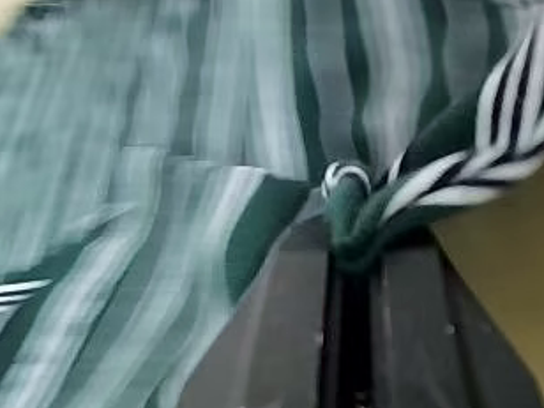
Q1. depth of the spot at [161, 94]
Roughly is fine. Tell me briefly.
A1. The depth at the spot at [161, 94] is 23 cm.

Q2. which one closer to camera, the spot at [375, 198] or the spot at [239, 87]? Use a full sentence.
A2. Of the spot at [375, 198] and the spot at [239, 87], nearest the camera position is the spot at [375, 198].

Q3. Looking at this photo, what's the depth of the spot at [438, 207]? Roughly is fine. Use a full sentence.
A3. Relative to the camera, the spot at [438, 207] sits at a depth of 8 cm.

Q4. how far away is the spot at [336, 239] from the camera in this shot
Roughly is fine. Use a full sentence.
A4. The spot at [336, 239] lies at roughly 8 cm from the camera.

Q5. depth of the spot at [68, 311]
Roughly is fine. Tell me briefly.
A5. The spot at [68, 311] sits 21 cm from the camera.

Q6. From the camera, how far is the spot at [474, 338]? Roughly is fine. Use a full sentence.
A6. The distance between the lens and the spot at [474, 338] is 6 cm.

